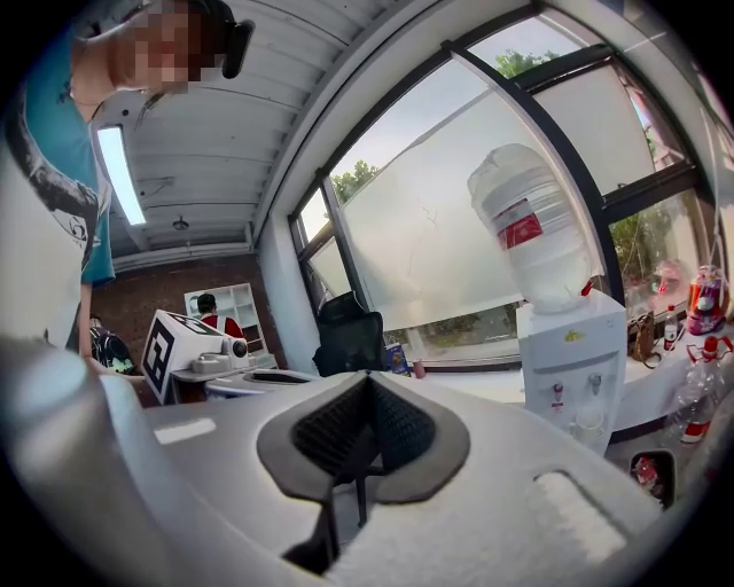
### please estimate depth for point [528, 319]
0.39 meters

### Using depth, how far is point [246, 304] from point [272, 253]?
0.91 meters

### Depth to point [259, 319], please.
2.57 meters

### From where the camera sits, does point [414, 267] lie nearer than point [383, 273]? (yes/no)
yes

### What's the camera's distance to point [233, 261]?
2.46 meters

### If I'm looking through this camera, how far away is point [246, 304]?
2.36 meters

### What's the distance from my viewpoint to point [272, 253]?
2.25 meters

